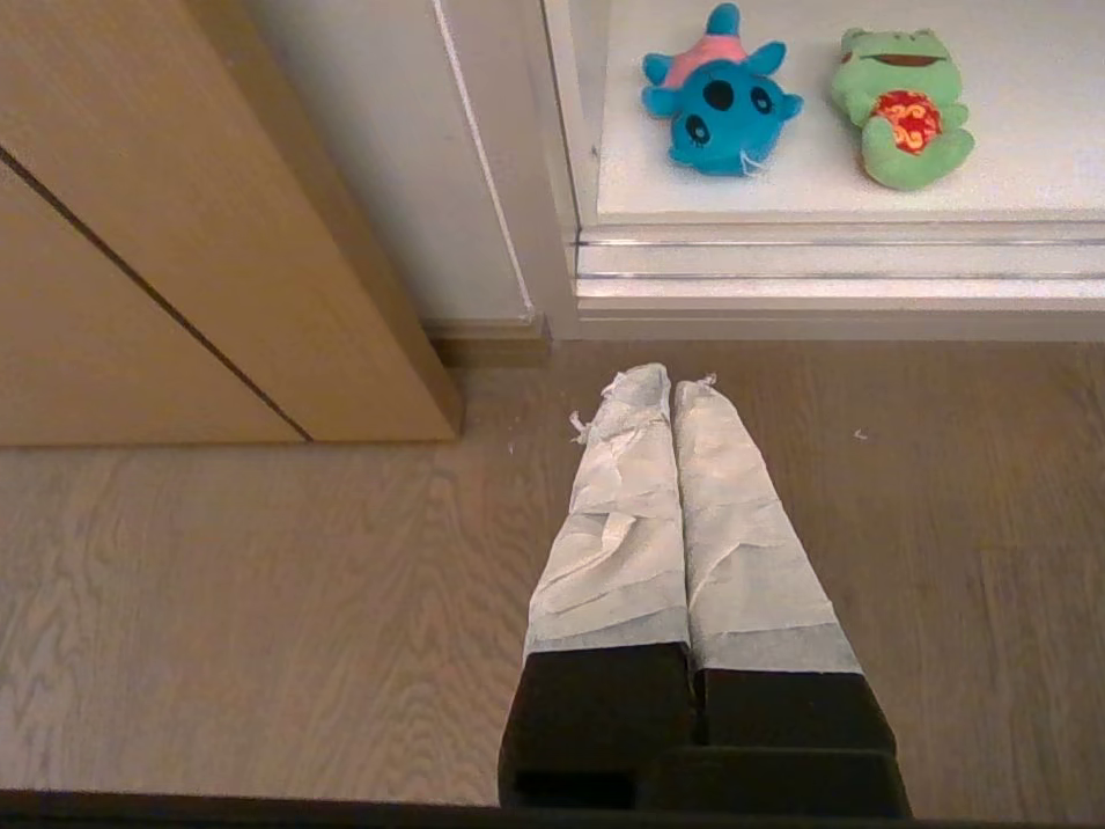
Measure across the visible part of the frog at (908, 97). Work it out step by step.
Physical size ≈ 11.8 cm
Endpoints: (854, 123), (959, 74)
Size in the image = √((959 - 854)² + (123 - 74)²) = 116 px
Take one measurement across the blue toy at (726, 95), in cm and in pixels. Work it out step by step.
Physical size ≈ 15.6 cm
Endpoints: (671, 134), (785, 55)
Size in the image = √((785 - 671)² + (134 - 55)²) = 139 px
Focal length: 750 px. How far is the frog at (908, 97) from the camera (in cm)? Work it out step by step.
Distance = focal length × physical size / size in the image = 750 × 11.8 / 116 = 76.3 cm
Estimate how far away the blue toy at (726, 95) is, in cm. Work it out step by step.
Distance = focal length × physical size / size in the image = 750 × 15.6 / 139 = 84.2 cm
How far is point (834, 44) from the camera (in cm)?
90.5
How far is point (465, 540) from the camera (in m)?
0.783
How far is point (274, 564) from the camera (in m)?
0.791
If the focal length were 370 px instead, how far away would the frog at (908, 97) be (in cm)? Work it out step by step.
Distance = focal length × physical size / size in the image = 370 × 11.8 / 116 = 37.6 cm
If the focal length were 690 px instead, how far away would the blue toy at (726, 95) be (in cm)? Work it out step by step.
Distance = focal length × physical size / size in the image = 690 × 15.6 / 139 = 77.4 cm
